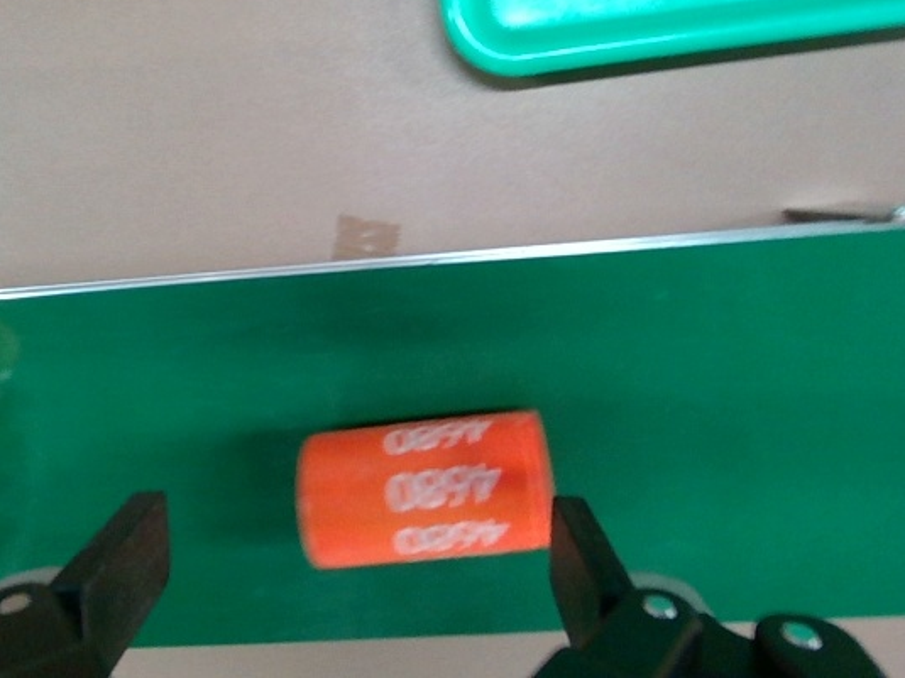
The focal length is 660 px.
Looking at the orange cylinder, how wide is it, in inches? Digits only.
1.7
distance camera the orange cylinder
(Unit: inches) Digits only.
8.0
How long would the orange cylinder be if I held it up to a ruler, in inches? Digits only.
3.1
